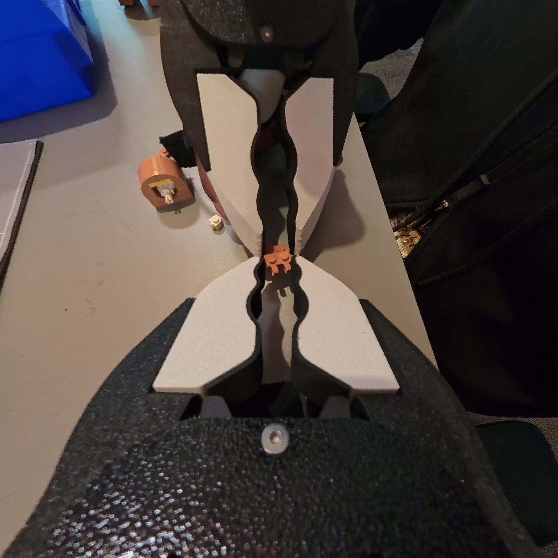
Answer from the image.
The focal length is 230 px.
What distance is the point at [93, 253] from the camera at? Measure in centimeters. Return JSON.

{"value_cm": 18.0}

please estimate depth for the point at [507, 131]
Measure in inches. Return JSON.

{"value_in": 5.9}

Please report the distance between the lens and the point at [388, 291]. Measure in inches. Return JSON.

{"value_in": 6.6}

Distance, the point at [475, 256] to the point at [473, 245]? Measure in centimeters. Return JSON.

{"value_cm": 0.9}

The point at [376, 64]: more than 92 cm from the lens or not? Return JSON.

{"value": true}

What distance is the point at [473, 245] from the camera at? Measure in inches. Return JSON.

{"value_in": 7.2}

